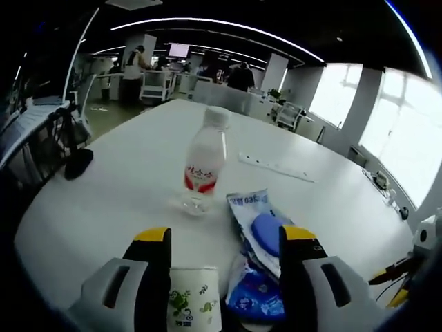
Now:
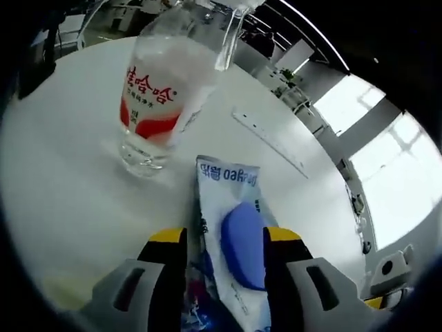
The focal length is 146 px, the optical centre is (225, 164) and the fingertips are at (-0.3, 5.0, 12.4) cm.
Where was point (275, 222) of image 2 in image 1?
[288, 220]
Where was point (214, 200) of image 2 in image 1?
[243, 215]
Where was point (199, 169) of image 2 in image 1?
[230, 202]
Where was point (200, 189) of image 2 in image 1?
[234, 212]
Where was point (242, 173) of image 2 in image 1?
[256, 197]
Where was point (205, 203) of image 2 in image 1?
[239, 218]
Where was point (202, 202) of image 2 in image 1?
[237, 218]
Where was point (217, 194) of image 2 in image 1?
[244, 212]
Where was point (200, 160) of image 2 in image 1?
[229, 197]
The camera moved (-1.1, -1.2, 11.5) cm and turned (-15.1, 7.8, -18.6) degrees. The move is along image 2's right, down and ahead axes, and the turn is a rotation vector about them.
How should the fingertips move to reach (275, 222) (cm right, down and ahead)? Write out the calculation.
Same point in image 1: (288, 220)
Lens distortion: too large to triangulate
Depth by eye ≈ 18.4 cm
Right of the camera ≈ 7.0 cm
Down from the camera ≈ 8.1 cm
From the fingertips = (right, down, depth) − fingertips = (7.0, 8.1, 18.4) − (-0.3, 5.0, 12.4) = (7.3, 3.1, 6.0) cm
Between the fingers? no
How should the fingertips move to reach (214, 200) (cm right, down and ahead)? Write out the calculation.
Same point in image 1: (243, 215)
Lens distortion: too large to triangulate
Depth by eye ≈ 14.5 cm
Right of the camera = (x − centre x) × depth / focal length = (214 − 225) × 14.5 / 146 = -1.1 cm
Down from the camera = (y − centre y) × depth / focal length = (200 − 164) × 14.5 / 146 = 3.6 cm
From the fingertips = (right, down, depth) − fingertips = (-1.1, 3.6, 14.5) − (-0.3, 5.0, 12.4) = (-0.8, -1.4, 2.1) cm
Between the fingers? no
